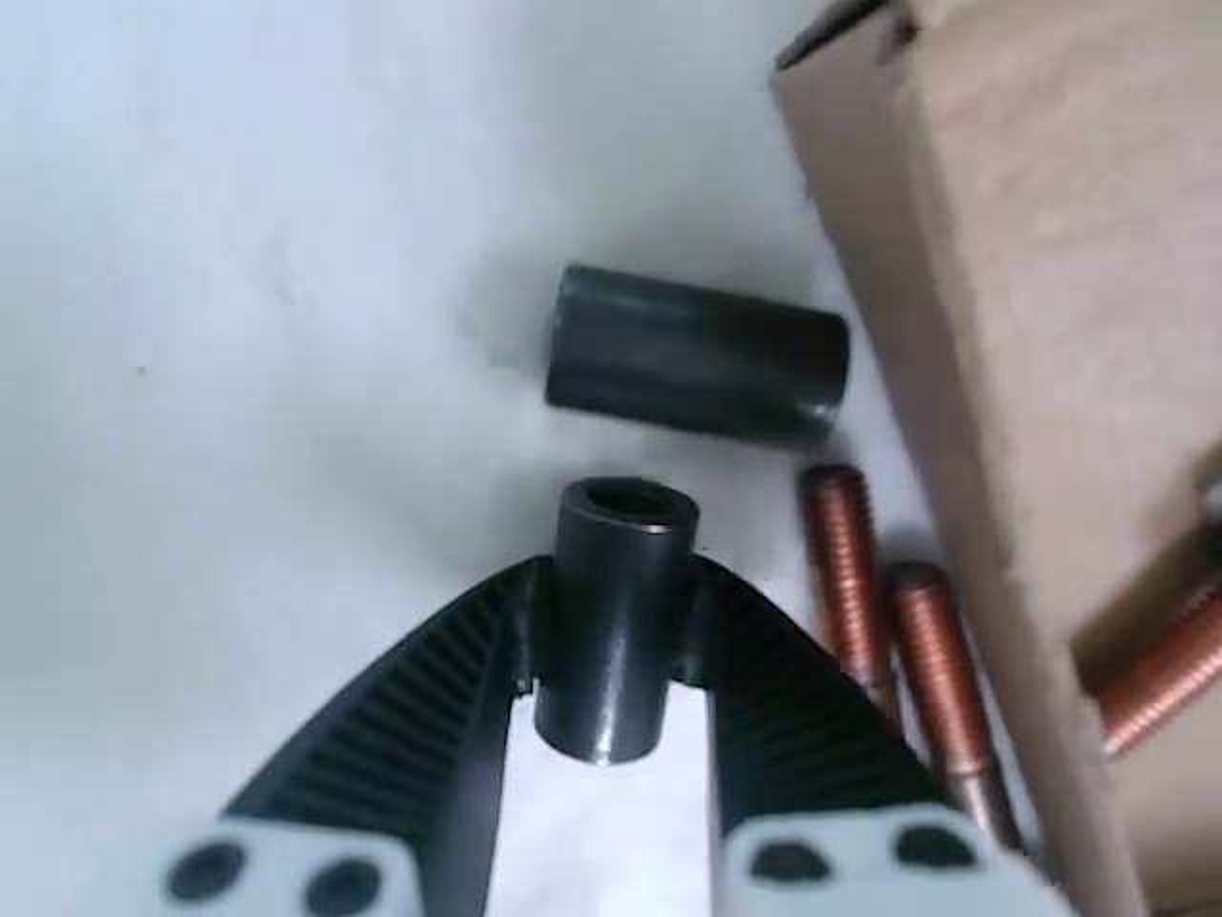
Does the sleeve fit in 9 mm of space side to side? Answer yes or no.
no
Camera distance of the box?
129 mm
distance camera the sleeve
118 mm
